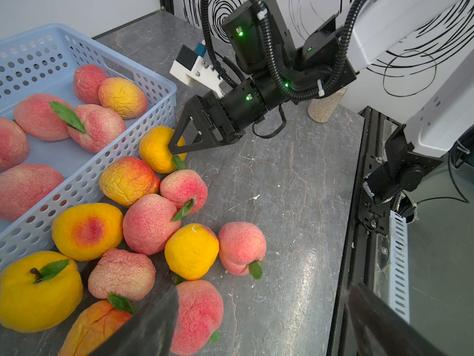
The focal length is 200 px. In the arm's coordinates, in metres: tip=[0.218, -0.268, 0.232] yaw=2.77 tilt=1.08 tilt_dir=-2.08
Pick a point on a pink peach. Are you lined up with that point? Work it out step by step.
Pink peach: at (36, 117)
Where the gripper would land if lowered vertically: (226, 311)
Gap right in the image ≈ -0.299 m
Gap up in the image ≈ 0.222 m
Image right, in the arm's axes = (cos(yaw), sin(yaw)) = (cos(2.77), sin(2.77)) = (-0.932, 0.363)
Image up, in the arm's axes = (-sin(yaw), cos(yaw)) = (-0.363, -0.932)
Move = gap right · image right + gap up · image up = -0.299 · (-0.932, 0.363) + 0.222 · (-0.363, -0.932) = (0.198, -0.315) m
Target = tip + move = (0.218, -0.268) + (0.198, -0.315) = (0.416, -0.583) m
Distance to move = √(0.198² + (-0.315)²) = 0.372 m
Lined up (within 0.02 m)? 0.372 ≥ 0.02, so no
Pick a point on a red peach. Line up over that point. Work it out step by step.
Red peach: at (149, 226)
Where the gripper would land if lowered vertically: (226, 311)
Gap right in the image ≈ -0.105 m
Gap up in the image ≈ 0.082 m
Image right, in the arm's axes = (cos(yaw), sin(yaw)) = (cos(2.77), sin(2.77)) = (-0.932, 0.363)
Image up, in the arm's axes = (-sin(yaw), cos(yaw)) = (-0.363, -0.932)
Move = gap right · image right + gap up · image up = -0.105 · (-0.932, 0.363) + 0.082 · (-0.363, -0.932) = (0.068, -0.115) m
Target = tip + move = (0.218, -0.268) + (0.068, -0.115) = (0.286, -0.383) m
Distance to move = √(0.068² + (-0.115)²) = 0.134 m
Lined up before moving (within 0.02 m)? 0.134 ≥ 0.02, so no
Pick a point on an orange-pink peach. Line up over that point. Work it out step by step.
Orange-pink peach: at (32, 181)
Where the gripper would land if lowered vertically: (226, 311)
Gap right in the image ≈ -0.251 m
Gap up in the image ≈ 0.124 m
Image right, in the arm's axes = (cos(yaw), sin(yaw)) = (cos(2.77), sin(2.77)) = (-0.932, 0.363)
Image up, in the arm's axes = (-sin(yaw), cos(yaw)) = (-0.363, -0.932)
Move = gap right · image right + gap up · image up = -0.251 · (-0.932, 0.363) + 0.124 · (-0.363, -0.932) = (0.189, -0.207) m
Target = tip + move = (0.218, -0.268) + (0.189, -0.207) = (0.407, -0.475) m
Distance to move = √(0.189² + (-0.207)²) = 0.280 m
Lined up before moving (within 0.02 m)? 0.280 ≥ 0.02, so no
